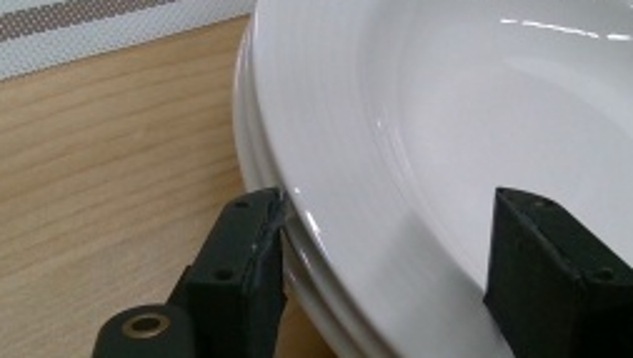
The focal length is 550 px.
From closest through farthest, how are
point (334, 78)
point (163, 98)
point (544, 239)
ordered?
point (544, 239) → point (334, 78) → point (163, 98)

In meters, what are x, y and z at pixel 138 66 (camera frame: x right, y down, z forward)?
(-0.057, -0.036, 0.181)

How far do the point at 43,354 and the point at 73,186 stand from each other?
0.05 m

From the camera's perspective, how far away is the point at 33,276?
134 mm

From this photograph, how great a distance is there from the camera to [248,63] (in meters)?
0.11

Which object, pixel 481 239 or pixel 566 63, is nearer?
pixel 481 239

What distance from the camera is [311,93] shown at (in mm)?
109

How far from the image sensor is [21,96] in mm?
162

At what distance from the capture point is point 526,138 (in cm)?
17.8

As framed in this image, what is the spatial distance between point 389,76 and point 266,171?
0.07 metres

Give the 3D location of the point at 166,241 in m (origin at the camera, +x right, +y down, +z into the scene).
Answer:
(-0.040, 0.017, 0.149)

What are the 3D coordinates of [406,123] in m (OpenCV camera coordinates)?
(0.027, -0.016, 0.160)

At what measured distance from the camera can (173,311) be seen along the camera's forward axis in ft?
0.23

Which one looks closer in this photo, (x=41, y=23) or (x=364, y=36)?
(x=364, y=36)

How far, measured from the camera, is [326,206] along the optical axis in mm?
93

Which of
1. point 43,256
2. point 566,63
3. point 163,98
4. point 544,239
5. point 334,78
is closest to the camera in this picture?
point 544,239

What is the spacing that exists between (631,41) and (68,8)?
19.9 cm

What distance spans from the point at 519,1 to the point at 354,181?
0.13 meters

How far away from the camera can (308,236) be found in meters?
0.09

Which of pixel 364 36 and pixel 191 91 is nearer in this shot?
pixel 364 36

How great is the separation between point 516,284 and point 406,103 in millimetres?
89

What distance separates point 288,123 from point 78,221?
7.6 centimetres

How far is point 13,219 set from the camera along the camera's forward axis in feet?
0.46
